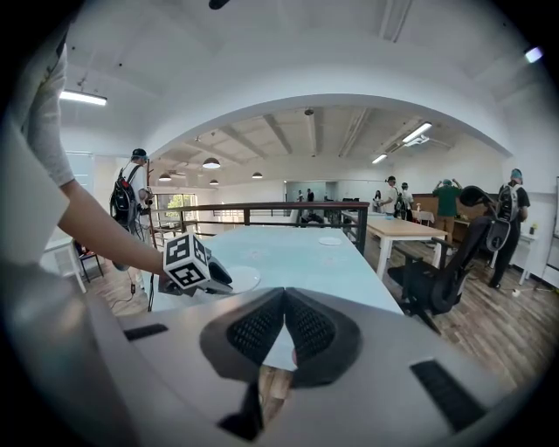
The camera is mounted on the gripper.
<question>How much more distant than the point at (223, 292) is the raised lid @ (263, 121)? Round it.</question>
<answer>I can't tell, because I don't see any raised lid.</answer>
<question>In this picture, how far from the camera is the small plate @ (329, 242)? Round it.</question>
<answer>31 inches</answer>
